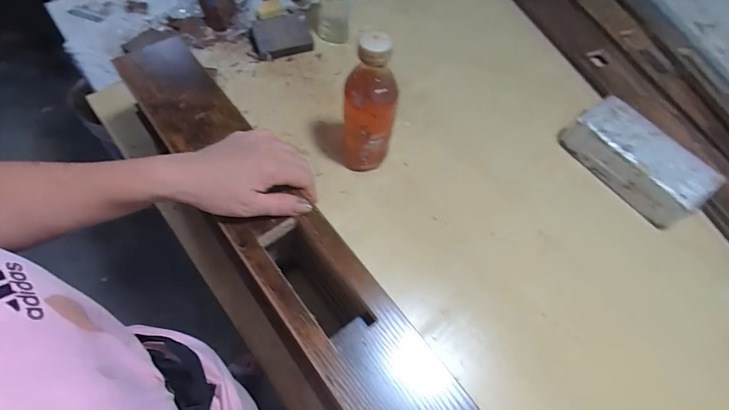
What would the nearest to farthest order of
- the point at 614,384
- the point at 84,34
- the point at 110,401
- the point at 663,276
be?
the point at 110,401 < the point at 614,384 < the point at 663,276 < the point at 84,34

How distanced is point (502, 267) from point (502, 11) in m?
0.59

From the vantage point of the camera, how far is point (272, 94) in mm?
645

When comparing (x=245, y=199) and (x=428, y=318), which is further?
(x=428, y=318)

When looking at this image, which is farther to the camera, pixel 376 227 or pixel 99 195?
pixel 376 227

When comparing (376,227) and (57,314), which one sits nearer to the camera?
(57,314)

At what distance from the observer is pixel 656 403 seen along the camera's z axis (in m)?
0.45

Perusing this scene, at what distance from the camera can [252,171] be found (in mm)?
341

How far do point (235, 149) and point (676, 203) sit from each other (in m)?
0.59

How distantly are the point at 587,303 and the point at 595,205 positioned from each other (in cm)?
16.7

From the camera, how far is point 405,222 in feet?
1.78

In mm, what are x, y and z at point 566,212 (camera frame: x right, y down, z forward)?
(316, 12, 582)

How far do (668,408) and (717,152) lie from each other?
17.34 inches

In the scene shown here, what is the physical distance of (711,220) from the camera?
570 millimetres

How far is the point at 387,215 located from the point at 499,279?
0.578 ft

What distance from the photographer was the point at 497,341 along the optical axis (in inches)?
18.26

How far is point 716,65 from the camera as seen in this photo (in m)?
0.72

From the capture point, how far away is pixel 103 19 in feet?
2.34

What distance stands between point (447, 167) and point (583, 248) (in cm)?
23.4

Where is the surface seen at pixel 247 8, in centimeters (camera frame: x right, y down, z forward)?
(-23.5, -39.5, 74.6)

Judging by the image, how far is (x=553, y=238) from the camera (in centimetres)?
55.6

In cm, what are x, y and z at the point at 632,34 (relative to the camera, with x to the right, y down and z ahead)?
(54.5, -34.8, 75.8)

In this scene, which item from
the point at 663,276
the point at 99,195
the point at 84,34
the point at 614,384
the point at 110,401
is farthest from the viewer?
the point at 84,34
